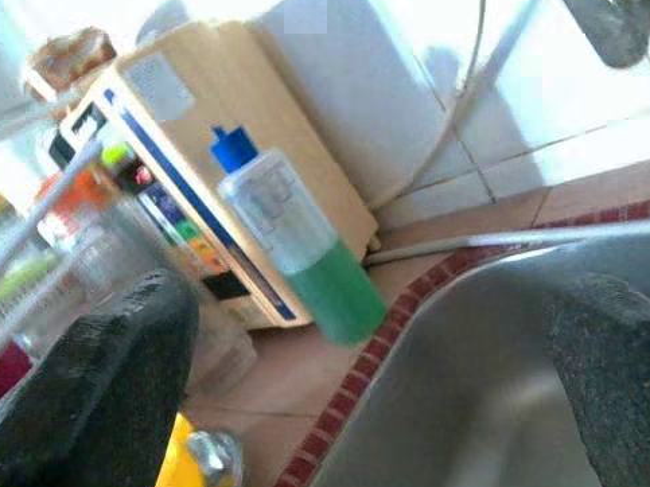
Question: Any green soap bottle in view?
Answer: yes

